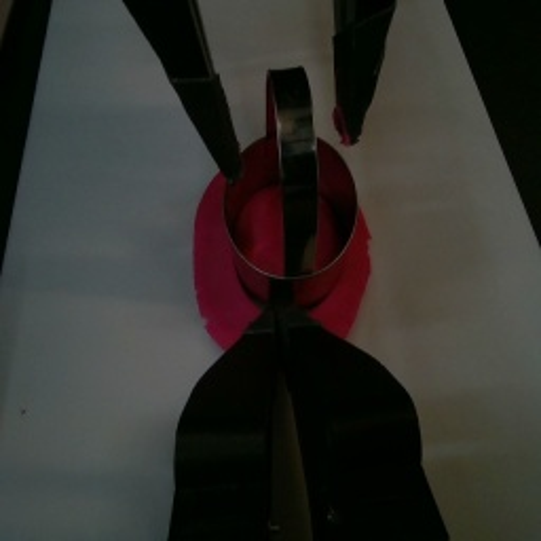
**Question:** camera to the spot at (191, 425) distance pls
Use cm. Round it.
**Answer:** Maybe 7 centimeters.

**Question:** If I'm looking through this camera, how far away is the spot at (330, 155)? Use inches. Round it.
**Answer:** I'd estimate 5 inches.

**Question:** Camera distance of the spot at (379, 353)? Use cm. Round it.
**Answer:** I'd estimate 15 centimeters.

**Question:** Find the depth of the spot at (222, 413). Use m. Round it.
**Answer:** 0.07 meters from the camera.

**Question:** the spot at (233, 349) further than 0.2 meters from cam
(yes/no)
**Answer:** no

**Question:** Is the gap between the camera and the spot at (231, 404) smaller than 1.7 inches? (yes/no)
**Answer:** no

